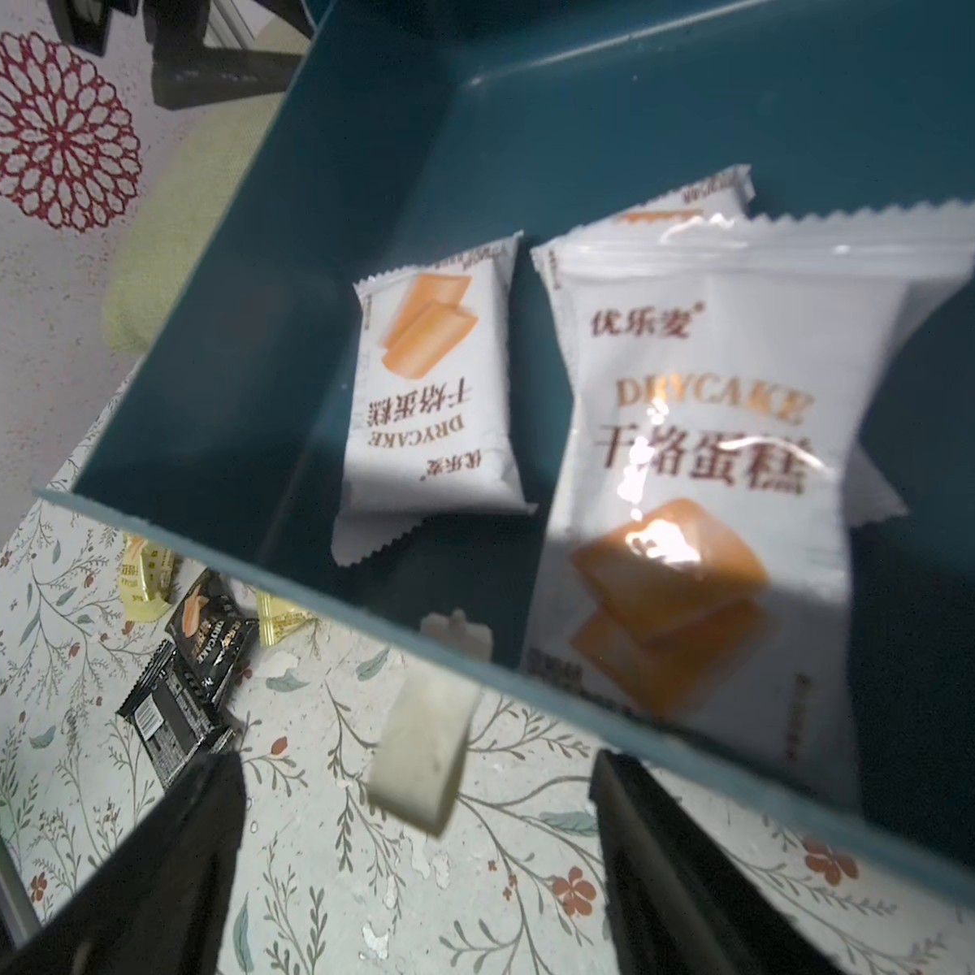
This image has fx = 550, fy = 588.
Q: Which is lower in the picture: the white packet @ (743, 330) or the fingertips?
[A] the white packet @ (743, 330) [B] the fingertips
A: [B] the fingertips
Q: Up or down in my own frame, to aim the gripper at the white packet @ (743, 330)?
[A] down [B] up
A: [B] up
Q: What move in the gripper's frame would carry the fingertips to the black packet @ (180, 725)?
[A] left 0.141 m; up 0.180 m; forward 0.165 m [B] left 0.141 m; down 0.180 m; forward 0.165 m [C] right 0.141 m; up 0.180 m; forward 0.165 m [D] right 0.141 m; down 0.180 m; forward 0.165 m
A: [B] left 0.141 m; down 0.180 m; forward 0.165 m
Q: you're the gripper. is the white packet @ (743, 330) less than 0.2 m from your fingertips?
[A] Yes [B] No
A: [A] Yes
